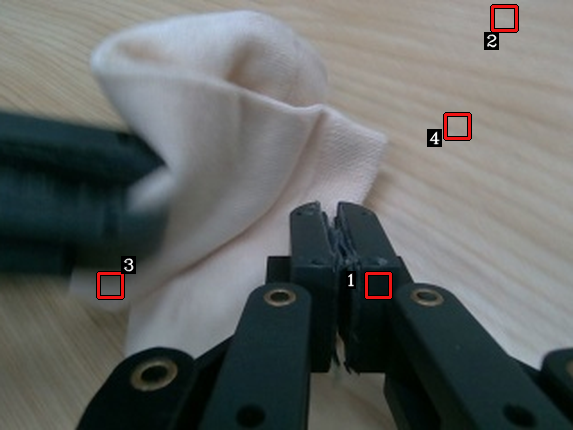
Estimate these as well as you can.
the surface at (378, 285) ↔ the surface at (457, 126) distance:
0.080 m
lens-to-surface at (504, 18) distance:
0.145 m
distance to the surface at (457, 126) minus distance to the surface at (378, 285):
0.056 m
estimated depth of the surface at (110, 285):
0.100 m
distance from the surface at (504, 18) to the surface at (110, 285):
0.164 m
